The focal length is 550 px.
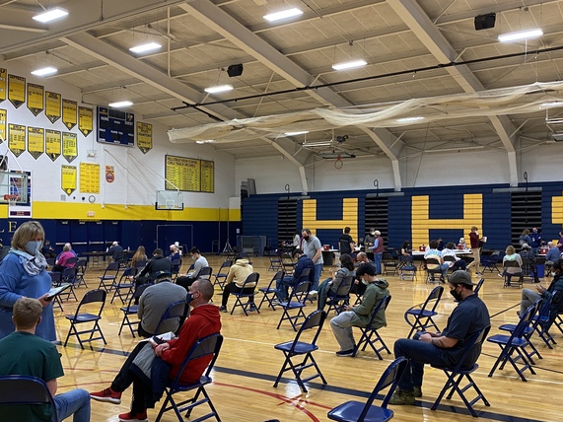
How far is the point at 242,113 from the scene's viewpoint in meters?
22.6

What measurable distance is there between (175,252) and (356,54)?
26.7 feet

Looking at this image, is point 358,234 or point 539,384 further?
point 358,234

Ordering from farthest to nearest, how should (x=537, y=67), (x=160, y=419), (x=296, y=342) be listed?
(x=537, y=67), (x=296, y=342), (x=160, y=419)

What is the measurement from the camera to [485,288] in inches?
568

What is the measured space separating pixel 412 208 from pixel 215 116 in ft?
30.7

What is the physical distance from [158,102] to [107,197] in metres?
4.41

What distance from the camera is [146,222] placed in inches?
955

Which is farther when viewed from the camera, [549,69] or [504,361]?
[549,69]

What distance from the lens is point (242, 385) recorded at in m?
5.88

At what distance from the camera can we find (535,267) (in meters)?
14.3

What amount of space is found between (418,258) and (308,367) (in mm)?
18349

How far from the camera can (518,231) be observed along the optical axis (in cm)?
2211

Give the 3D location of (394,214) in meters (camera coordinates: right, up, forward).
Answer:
(5.05, -0.15, 24.67)

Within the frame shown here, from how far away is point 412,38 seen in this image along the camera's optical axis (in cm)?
1529

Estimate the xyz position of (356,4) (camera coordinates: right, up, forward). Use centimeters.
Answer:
(185, 511, 1374)

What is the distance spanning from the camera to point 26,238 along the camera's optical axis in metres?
4.31

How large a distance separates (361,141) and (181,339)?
21.0 meters

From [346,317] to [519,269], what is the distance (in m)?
8.93

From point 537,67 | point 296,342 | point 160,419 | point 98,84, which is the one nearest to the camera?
point 160,419

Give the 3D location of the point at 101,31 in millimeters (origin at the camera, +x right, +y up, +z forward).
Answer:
(-5409, 5395, 16624)

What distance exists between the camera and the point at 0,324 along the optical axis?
4216 mm

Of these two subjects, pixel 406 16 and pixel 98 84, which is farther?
pixel 98 84
